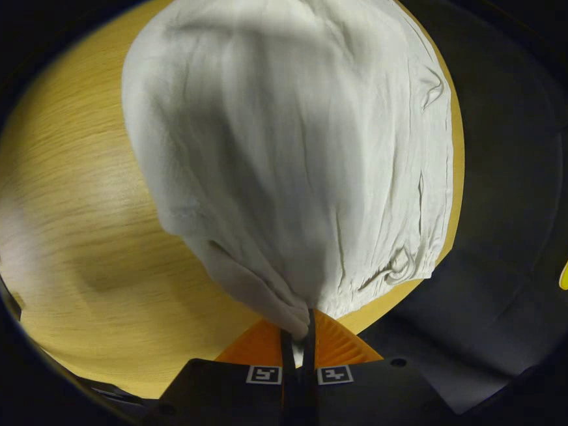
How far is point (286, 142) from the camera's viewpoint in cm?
10.8

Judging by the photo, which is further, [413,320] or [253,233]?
[413,320]

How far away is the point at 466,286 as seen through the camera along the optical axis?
0.988ft

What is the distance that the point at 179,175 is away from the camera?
0.274 feet

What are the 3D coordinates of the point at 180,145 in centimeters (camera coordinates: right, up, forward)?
(-4.7, 3.5, 8.2)

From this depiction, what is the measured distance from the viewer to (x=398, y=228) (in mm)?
171

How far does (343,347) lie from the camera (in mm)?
80

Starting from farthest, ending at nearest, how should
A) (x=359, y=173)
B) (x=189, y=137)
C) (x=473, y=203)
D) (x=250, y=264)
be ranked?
(x=473, y=203)
(x=359, y=173)
(x=250, y=264)
(x=189, y=137)

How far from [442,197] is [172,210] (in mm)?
305

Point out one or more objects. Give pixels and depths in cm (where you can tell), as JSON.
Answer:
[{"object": "dark booth wall", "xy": [516, 174]}, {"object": "table", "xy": [73, 240]}, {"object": "trousers", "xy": [294, 142], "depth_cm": 11.0}]

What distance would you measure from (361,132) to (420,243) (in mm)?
170

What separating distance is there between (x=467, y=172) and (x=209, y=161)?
47.4 centimetres

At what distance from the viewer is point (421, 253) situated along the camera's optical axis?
0.682ft

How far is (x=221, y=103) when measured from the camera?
0.086 m

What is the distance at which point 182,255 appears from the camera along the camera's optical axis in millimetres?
102

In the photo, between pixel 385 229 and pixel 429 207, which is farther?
pixel 429 207

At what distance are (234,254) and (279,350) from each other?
0.060 m

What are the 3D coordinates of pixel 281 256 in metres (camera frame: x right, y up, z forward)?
(-0.002, -0.029, 0.120)
